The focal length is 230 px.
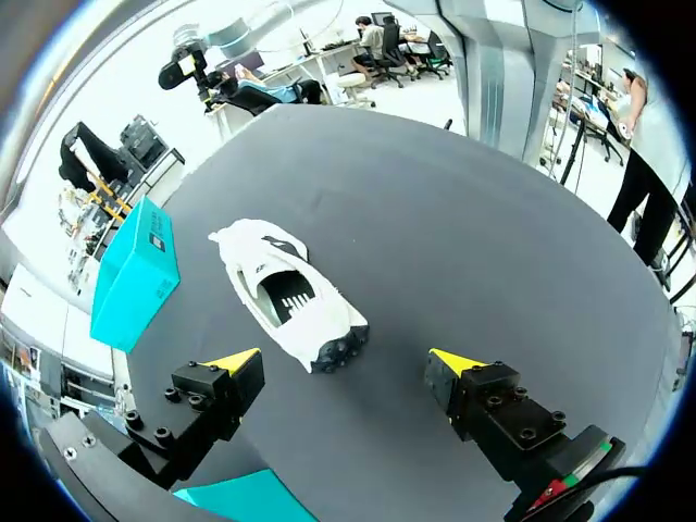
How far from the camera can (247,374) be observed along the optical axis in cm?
8.6

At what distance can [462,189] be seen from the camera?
0.33 metres

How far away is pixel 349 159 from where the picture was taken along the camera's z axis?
0.44 metres

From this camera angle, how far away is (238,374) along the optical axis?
0.08m

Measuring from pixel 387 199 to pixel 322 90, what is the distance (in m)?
2.66

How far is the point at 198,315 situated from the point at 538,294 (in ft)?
1.78

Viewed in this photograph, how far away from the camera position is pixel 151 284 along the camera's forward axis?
1.196 ft

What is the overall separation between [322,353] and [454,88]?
133.22 inches

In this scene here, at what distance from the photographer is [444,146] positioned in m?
0.39

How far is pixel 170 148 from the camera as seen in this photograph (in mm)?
1707

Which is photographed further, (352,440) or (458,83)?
(458,83)

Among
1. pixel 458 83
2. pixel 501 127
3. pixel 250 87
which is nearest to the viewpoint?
pixel 501 127

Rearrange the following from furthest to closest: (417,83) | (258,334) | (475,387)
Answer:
(417,83), (258,334), (475,387)

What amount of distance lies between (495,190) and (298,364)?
15.67 inches

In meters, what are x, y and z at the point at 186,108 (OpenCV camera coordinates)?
(-1.890, -1.873, 1.724)

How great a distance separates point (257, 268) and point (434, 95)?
3002mm

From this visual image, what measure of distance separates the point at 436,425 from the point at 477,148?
18.82 inches

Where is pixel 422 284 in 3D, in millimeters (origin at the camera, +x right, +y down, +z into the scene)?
(94, 22, 274)

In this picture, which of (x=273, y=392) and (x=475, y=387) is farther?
(x=273, y=392)

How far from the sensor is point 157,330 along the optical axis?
378 mm

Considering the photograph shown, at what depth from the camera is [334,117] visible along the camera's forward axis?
0.57 meters

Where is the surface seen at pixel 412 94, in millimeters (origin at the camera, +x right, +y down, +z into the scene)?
(826, -2145, 2181)
